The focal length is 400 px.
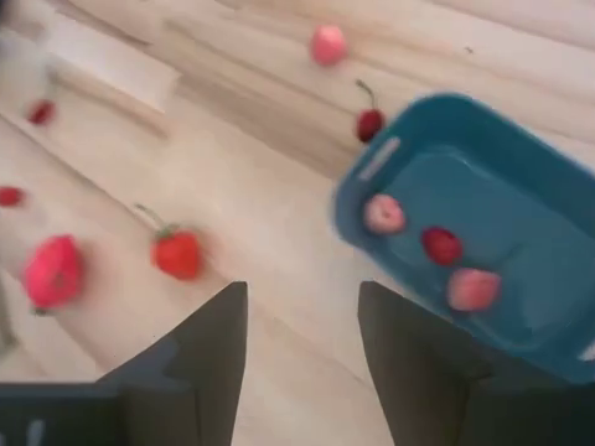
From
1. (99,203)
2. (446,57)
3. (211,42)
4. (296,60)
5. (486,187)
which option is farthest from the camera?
(99,203)

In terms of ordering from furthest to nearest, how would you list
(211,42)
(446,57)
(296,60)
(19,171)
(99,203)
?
1. (19,171)
2. (99,203)
3. (211,42)
4. (296,60)
5. (446,57)

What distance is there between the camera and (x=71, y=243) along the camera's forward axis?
1.173 feet

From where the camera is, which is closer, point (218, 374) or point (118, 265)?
point (218, 374)

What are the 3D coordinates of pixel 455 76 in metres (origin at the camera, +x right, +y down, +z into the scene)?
(0.108, -0.100, 0.282)

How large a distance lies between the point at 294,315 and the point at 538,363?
0.154 metres

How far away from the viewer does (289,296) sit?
0.302 meters

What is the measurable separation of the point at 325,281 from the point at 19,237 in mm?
345

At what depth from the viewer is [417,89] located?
290 millimetres

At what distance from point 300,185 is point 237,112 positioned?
8.8 cm

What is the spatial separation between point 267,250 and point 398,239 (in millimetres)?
99

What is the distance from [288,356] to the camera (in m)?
0.297

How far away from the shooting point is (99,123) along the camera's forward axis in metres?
0.393

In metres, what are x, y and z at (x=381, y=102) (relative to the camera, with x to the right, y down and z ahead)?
(0.060, -0.088, 0.297)

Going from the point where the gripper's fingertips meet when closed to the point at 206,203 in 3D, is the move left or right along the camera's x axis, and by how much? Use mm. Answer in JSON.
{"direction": "left", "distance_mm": 81}

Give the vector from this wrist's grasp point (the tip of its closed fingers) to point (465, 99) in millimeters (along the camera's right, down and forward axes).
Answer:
(85, -84, 108)

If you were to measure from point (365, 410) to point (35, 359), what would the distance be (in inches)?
12.98

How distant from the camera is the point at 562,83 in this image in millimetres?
260

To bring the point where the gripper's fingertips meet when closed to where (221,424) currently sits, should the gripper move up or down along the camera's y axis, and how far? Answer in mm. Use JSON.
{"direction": "down", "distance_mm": 18}

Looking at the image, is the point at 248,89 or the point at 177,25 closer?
the point at 248,89

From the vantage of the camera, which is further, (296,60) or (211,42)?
(211,42)

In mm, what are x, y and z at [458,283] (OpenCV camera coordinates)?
(94, 35, 243)

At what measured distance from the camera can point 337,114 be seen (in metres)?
0.307

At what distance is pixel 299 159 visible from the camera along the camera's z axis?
0.313 metres

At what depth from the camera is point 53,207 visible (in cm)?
40.2

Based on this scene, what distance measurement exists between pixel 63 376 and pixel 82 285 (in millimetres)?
88

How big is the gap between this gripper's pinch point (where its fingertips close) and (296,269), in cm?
19.4
